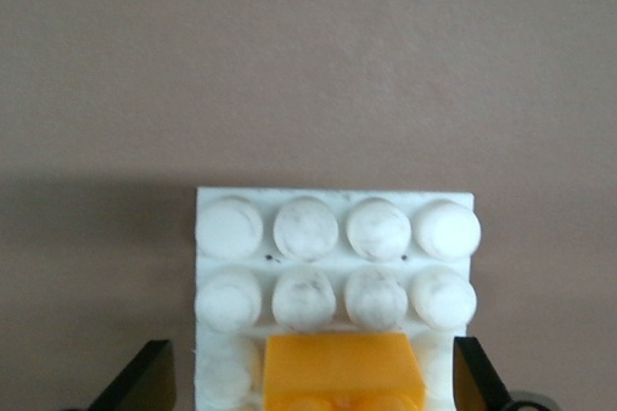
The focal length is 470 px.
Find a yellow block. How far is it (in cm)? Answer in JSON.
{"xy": [346, 398], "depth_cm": 17.2}
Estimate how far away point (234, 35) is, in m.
0.211
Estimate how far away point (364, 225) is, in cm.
20.3
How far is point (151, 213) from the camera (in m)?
0.212
